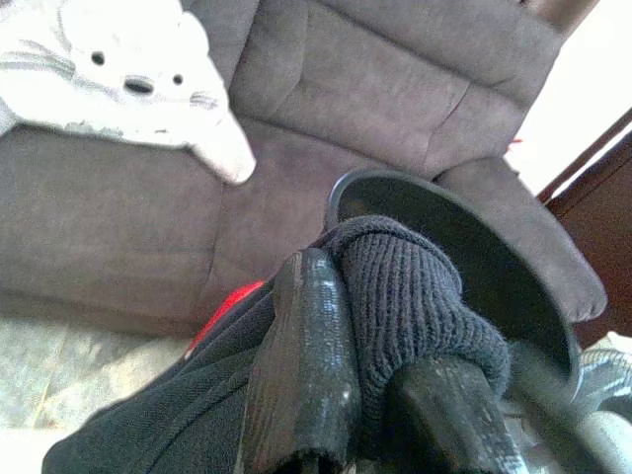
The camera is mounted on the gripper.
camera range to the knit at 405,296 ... 6.3 cm.
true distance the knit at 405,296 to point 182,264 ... 64.2 cm.
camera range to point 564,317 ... 45.8 cm.
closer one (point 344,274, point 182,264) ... Point 344,274.
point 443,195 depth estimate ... 55.7 cm.
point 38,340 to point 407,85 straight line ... 102.6 cm.
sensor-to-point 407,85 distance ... 102.8 cm.
